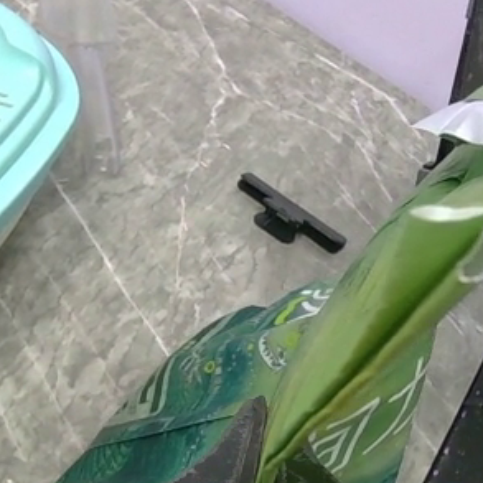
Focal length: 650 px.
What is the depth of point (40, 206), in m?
0.449
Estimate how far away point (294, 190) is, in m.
0.554
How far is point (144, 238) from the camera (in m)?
0.465
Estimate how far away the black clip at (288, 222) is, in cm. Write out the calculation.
Real size ~ 9.4 cm
Edge pixels: (239, 189), (333, 253)
Apparent size = sqrt((333 - 239)**2 + (253 - 189)**2) = 114 px
Distance from the camera = focal length * real size / apparent size = 650 * 9.4 / 114 = 53.6 cm
